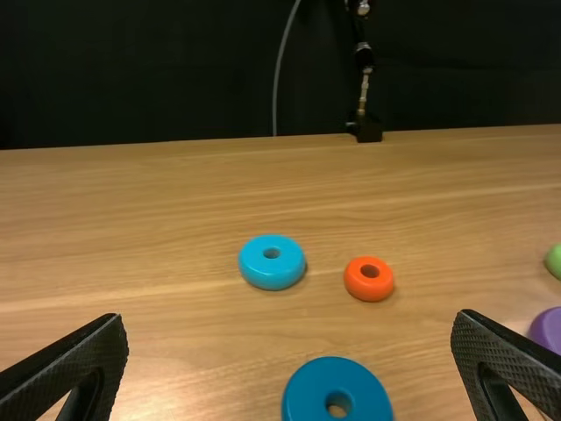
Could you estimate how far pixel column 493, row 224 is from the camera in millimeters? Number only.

393

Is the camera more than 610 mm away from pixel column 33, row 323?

nope

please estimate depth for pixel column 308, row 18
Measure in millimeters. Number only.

607

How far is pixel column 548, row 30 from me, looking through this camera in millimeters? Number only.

705

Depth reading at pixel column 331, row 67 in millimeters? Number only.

654

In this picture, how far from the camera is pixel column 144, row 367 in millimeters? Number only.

237

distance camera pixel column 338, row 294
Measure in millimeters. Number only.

299

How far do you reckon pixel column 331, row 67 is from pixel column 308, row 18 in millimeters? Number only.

95

